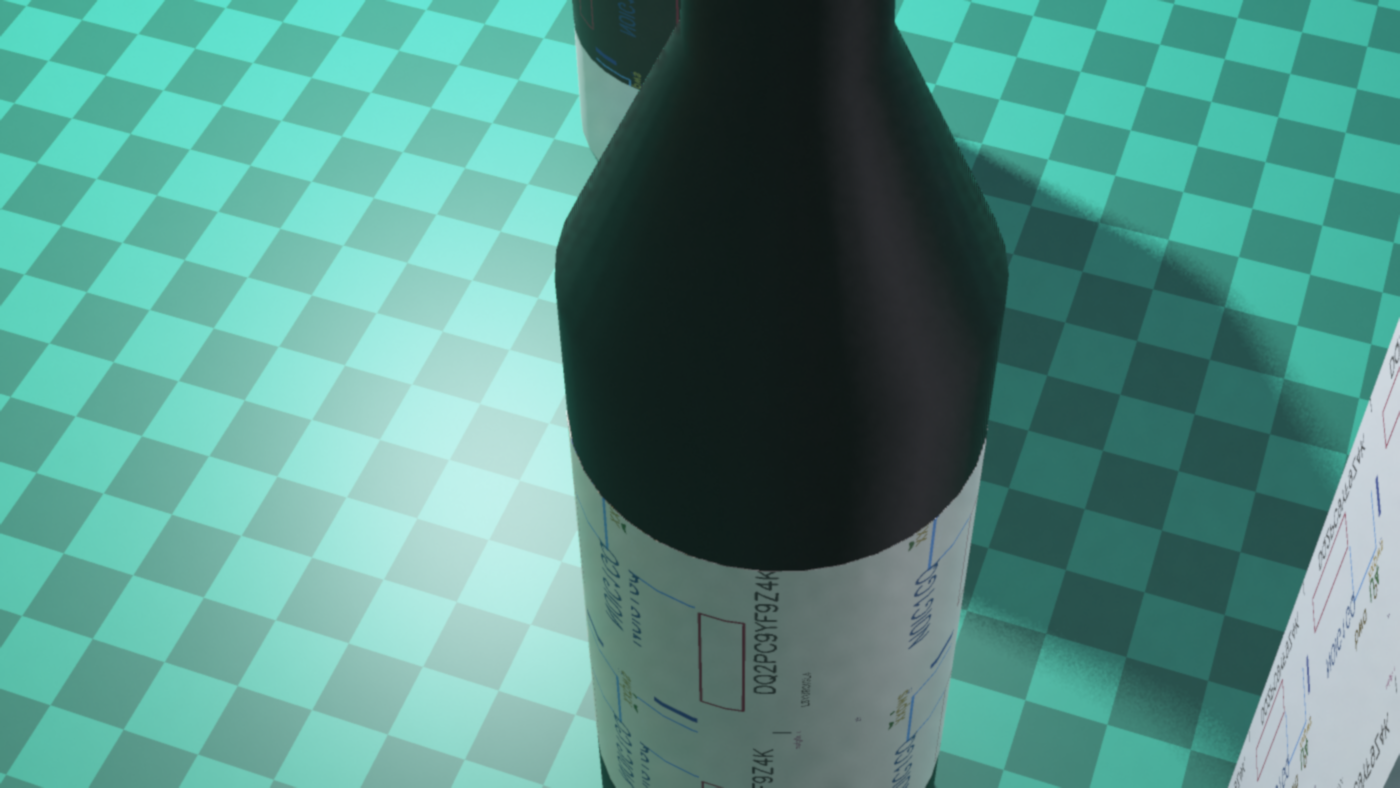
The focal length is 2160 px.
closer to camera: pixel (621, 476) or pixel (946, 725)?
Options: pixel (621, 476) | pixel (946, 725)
pixel (621, 476)
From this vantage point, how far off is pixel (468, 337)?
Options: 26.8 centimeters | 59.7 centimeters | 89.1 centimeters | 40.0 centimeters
59.7 centimeters
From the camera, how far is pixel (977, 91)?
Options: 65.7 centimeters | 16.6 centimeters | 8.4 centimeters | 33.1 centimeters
65.7 centimeters
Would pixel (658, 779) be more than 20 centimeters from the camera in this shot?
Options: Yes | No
Yes
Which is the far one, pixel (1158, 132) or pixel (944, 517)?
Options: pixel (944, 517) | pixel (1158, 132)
pixel (1158, 132)
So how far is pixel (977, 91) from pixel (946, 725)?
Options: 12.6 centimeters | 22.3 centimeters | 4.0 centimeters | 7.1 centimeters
22.3 centimeters
